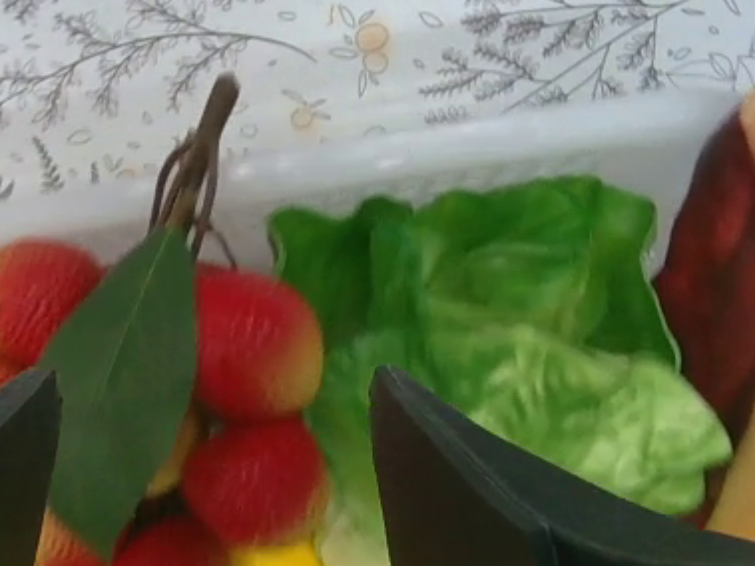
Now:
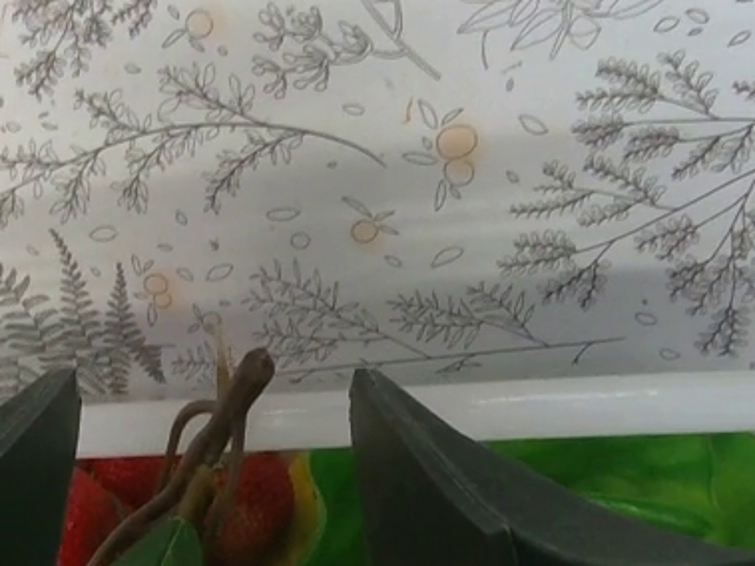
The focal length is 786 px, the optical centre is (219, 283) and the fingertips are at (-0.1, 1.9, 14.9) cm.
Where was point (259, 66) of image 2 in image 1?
out of view
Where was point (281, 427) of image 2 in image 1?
[245, 175]
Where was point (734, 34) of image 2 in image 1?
out of view
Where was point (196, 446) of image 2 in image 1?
[179, 178]
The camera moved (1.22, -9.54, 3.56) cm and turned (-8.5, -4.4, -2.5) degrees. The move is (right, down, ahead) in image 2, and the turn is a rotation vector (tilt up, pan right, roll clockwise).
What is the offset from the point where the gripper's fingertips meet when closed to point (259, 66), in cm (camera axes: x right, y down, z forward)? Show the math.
Match in image 1: out of view, so can't triangulate
Depth by eye ~ 26.3 cm
Right of the camera = (x - centre x) * depth / focal length = (259 - 219) * 26.3 / 786 = 1.3 cm
Down from the camera = (y - centre y) * depth / focal length = (66 - 283) * 26.3 / 786 = -7.3 cm
Offset = (right, down, depth) - fingertips = (1.3, -7.3, 26.3) - (-0.1, 1.9, 14.9) = (1.4, -9.2, 11.4) cm
Would the fingertips close on that exact spot? no
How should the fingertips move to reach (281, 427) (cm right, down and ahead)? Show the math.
Match in image 1: (245, 175)
Lens distortion: small
Without the rotation = (245, 175) rotated by (8.5, 4.4, 2.5) degrees = (315, 54)
Disparity in y = 54 - 427 = -373 px
Pixels from centre = 54 - 283 = -229 px
Depth = (focal length * move down - pixels from centre * move ahead) / disparity = (786 * (-9.54) - (-229) * 3.56) / (-373) = (-7498.44 - (-815.24)) / (-373) = -6683.2 / (-373) = 17.9 cm
Right of the camera = (x - centre x) * depth / focal length = (281 - 219) * 17.9 / 786 = 1.4 cm
Down from the camera = (y - centre y) * depth / focal length = (427 - 283) * 17.9 / 786 = 3.3 cm
Offset = (right, down, depth) - fingertips = (1.4, 3.3, 17.9) - (-0.1, 1.9, 14.9) = (1.5, 1.4, 3.0) cm
Would the fingertips close on that exact spot? no
